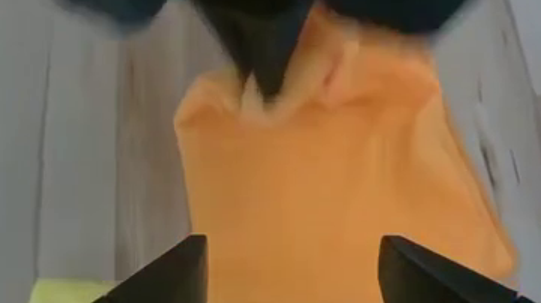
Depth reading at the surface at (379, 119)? about 33.0 cm
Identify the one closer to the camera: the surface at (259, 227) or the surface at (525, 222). the surface at (259, 227)
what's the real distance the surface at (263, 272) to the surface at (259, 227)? about 2.7 cm
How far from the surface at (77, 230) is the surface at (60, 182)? about 3.2 cm
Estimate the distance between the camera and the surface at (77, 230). about 28.6 cm
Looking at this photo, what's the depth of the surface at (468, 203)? about 32.6 cm
